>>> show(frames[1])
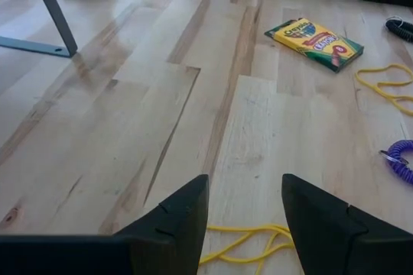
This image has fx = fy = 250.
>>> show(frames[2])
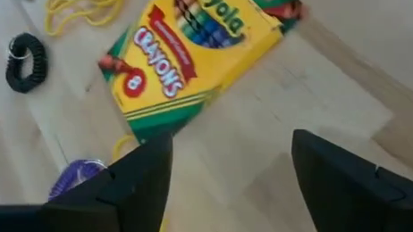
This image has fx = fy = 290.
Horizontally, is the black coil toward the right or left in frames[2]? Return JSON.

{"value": "left"}

